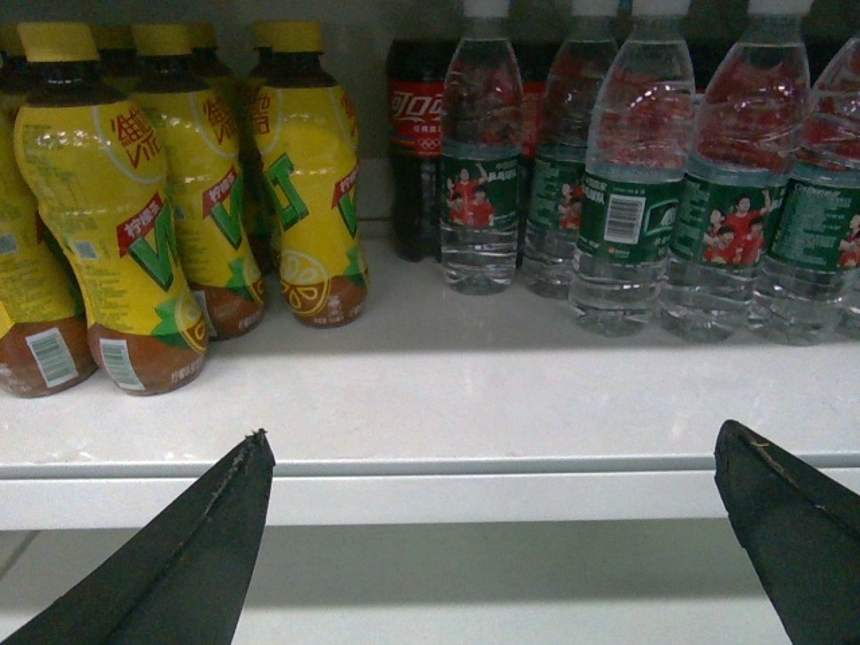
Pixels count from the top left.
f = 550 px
How wide should I open the fingers to get around the green label near (628, 218)?
approximately 0.058 m
Tell me the distance from the viewpoint to the green label near (628, 218).
approximately 0.355 m
